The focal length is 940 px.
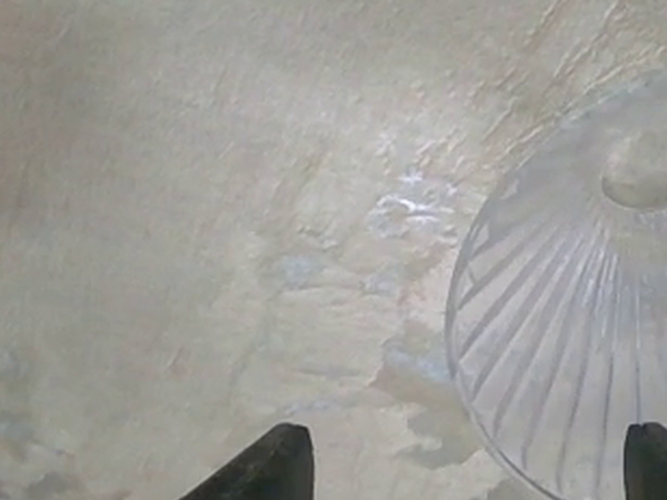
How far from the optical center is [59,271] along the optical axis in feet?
0.846

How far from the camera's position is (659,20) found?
20.8 centimetres

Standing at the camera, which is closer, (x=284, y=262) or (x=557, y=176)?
(x=557, y=176)

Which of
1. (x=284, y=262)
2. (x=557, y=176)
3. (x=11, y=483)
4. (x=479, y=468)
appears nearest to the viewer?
(x=557, y=176)

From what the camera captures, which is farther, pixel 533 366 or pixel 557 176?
pixel 533 366

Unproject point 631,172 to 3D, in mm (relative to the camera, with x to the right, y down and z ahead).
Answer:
(72, -19, 224)

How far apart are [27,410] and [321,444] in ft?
0.276

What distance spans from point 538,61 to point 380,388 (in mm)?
99

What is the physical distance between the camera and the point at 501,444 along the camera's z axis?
10.44 inches

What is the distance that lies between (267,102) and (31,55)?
0.177ft

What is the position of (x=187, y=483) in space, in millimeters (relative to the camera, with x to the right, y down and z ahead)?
(-43, 70, 286)

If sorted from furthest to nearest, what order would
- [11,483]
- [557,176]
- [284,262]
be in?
[11,483]
[284,262]
[557,176]

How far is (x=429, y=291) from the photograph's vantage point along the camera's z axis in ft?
0.807

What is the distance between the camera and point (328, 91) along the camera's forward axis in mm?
226

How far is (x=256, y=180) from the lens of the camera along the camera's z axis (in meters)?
0.239

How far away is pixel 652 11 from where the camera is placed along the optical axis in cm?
20.7

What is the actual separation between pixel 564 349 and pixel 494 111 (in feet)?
0.227

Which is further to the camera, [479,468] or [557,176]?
[479,468]

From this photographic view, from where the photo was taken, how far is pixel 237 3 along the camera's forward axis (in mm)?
220

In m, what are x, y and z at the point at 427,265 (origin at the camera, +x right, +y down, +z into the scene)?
(0.025, 0.004, 0.243)

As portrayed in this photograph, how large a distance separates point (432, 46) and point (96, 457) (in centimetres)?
15.7

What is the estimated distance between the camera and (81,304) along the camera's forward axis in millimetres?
261

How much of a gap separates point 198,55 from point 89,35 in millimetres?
24
